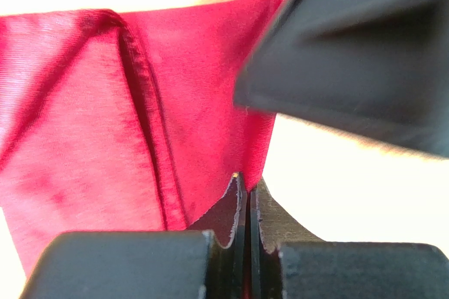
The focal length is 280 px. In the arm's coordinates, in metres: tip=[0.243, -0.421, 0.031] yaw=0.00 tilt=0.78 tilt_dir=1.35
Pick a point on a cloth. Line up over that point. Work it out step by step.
Cloth: pixel (114, 138)
Going straight down, the gripper lands at: (243, 174)
Error right in the picture ≈ -0.069 m
Error up in the picture ≈ 0.023 m
Picture right, in the arm's axes = (cos(yaw), sin(yaw)) = (cos(0.00), sin(0.00)) = (1.000, 0.000)
Picture up, in the arm's axes = (-sin(yaw), cos(yaw)) = (0.000, 1.000)
Move = error right × picture right + error up × picture up = -0.069 × (1.000, 0.000) + 0.023 × (0.000, 1.000) = (-0.069, 0.023) m
Target = tip + move = (0.243, -0.421) + (-0.069, 0.023) = (0.174, -0.398) m
Length of the move = √((-0.069)² + 0.023²) = 0.073 m
Lined up to begin with (within 0.02 m)? 0.073 ≥ 0.02, so no
